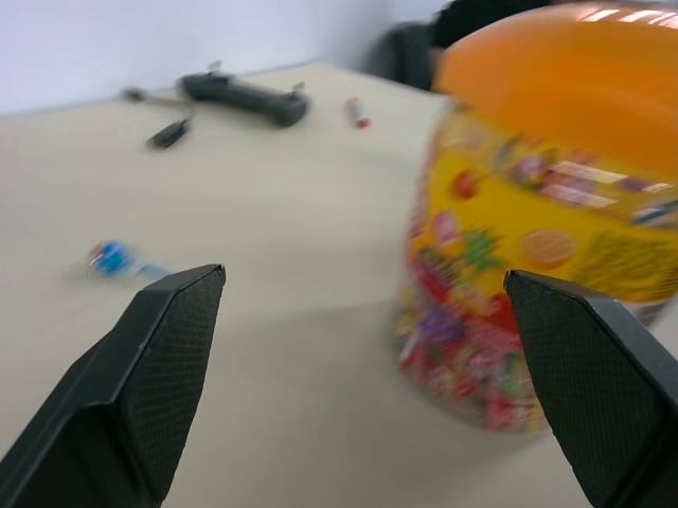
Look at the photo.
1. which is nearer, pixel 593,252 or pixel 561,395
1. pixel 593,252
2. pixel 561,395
2
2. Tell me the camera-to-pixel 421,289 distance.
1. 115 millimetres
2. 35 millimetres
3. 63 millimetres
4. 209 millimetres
4
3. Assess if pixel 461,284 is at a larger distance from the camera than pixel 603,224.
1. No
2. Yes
2
